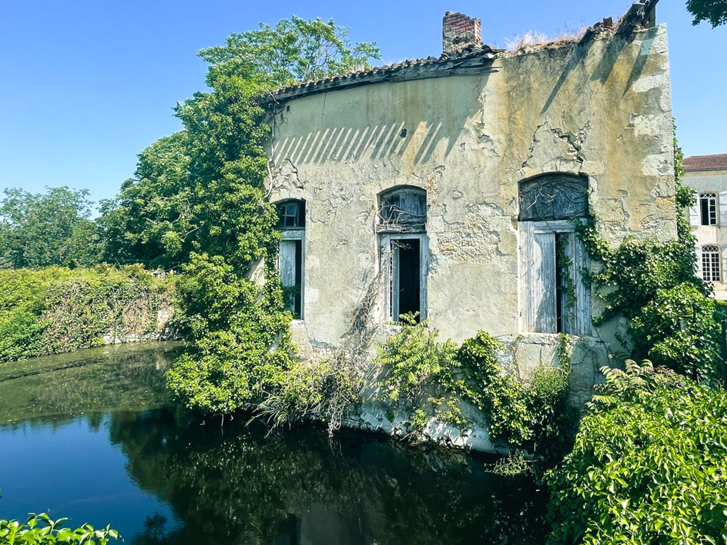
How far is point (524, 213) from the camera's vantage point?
23.0 ft

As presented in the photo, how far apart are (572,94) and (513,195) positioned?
1828mm

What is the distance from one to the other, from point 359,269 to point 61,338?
42.7 feet

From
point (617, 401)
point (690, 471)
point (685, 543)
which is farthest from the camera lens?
point (617, 401)

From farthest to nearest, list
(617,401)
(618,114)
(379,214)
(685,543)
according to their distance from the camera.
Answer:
(379,214)
(618,114)
(617,401)
(685,543)

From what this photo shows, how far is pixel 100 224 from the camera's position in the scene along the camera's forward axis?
102ft

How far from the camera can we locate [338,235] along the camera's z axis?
8.85m

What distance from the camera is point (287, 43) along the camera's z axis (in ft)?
76.4

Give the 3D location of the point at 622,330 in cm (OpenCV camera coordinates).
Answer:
(386, 85, 612)

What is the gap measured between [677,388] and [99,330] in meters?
18.4

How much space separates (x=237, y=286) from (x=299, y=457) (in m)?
3.49

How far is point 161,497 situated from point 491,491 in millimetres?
4780

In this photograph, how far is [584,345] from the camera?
252 inches

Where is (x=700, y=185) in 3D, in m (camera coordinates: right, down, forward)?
(21.44, -5.53, 24.65)

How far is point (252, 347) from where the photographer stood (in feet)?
30.3

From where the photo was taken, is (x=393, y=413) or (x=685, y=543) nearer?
(x=685, y=543)

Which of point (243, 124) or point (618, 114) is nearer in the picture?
point (618, 114)

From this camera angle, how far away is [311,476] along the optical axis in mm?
7489

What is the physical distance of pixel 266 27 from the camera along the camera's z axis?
23.5 m

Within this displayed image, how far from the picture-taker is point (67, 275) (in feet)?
59.0

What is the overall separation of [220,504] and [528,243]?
6.04 metres

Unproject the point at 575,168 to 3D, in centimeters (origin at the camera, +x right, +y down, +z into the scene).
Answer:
(334, -165, 636)

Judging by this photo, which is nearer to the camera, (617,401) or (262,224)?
(617,401)
